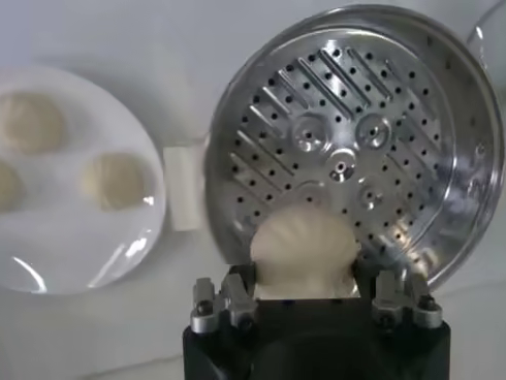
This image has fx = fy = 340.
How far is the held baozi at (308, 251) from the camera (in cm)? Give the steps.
Physical span ≈ 7.7 cm
Opposite edges: (250, 251), (358, 251)
Span in the image = 358 - 250 = 108 px
Depth = focal length × physical span / span in the image = 340 × 7.7 / 108 = 24.2 cm
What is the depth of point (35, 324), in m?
0.53
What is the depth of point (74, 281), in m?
0.51
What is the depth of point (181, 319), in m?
0.57
